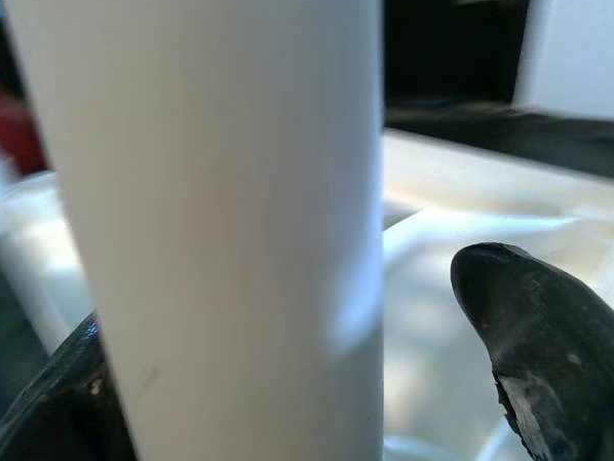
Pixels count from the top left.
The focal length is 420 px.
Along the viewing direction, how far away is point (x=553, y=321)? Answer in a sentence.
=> Point (x=553, y=321) is at a depth of 6.4 centimeters.
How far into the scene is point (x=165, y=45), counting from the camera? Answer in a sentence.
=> Point (x=165, y=45) has a depth from the camera of 3.8 centimeters.
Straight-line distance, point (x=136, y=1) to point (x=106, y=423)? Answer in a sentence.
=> Measured in 3D, the distance from point (x=136, y=1) to point (x=106, y=423) is 5.7 centimeters.
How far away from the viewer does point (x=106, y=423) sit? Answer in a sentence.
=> Seen from the camera, point (x=106, y=423) lies at a depth of 6.2 centimeters.
